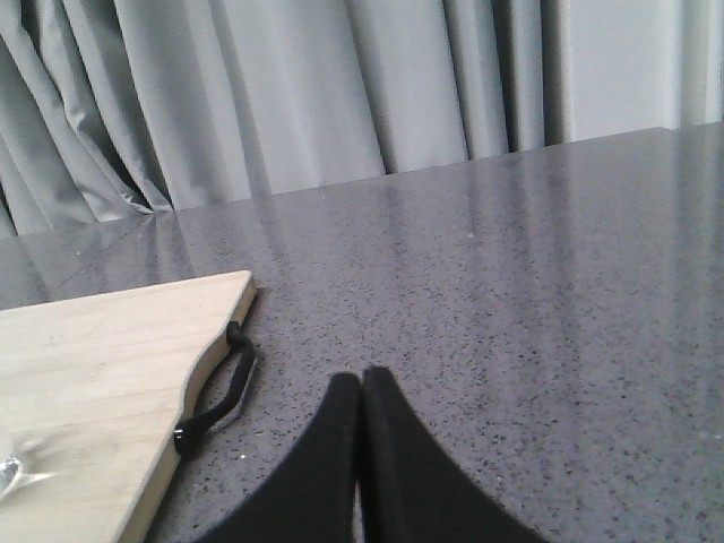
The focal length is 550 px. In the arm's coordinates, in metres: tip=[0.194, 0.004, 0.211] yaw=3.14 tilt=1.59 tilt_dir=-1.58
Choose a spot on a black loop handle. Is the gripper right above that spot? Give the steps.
Black loop handle: at (189, 430)
Spot straight below the gripper: below the image
Error right in the image ≈ -0.101 m
Error up in the image ≈ 0.123 m
Image right, in the arm's axes = (cos(yaw), sin(yaw)) = (cos(3.14), sin(3.14)) = (-1.000, 0.002)
Image up, in the arm's axes = (-sin(yaw), cos(yaw)) = (-0.002, -1.000)
Move = error right × image right + error up × image up = -0.101 × (-1.000, 0.002) + 0.123 × (-0.002, -1.000) = (0.101, -0.123) m
Goal = tip + move = (0.194, 0.004) + (0.101, -0.123) = (0.295, -0.119) m
Length of the move = √(0.101² + (-0.123)²) = 0.159 m
Lined up (within 0.02 m)? 0.159 ≥ 0.02, so no
